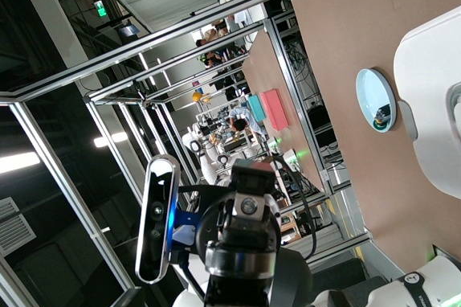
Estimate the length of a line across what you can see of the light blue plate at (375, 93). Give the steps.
Actual size ≈ 17.2 cm
Edges: (366, 69), (387, 130)
Size in the image = √((387 − 366)² + (130 − 69)²) = 65 px
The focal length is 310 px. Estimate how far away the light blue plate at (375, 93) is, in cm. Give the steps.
Depth = focal length × actual size ÷ size in the image = 310 × 17.2 ÷ 65 = 82.0 cm
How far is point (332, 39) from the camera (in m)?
1.00
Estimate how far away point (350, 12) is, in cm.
82.3
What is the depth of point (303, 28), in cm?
123.2
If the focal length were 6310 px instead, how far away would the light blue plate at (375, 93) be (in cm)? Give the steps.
Depth = focal length × actual size ÷ size in the image = 6310 × 17.2 ÷ 65 = 1669.7 cm
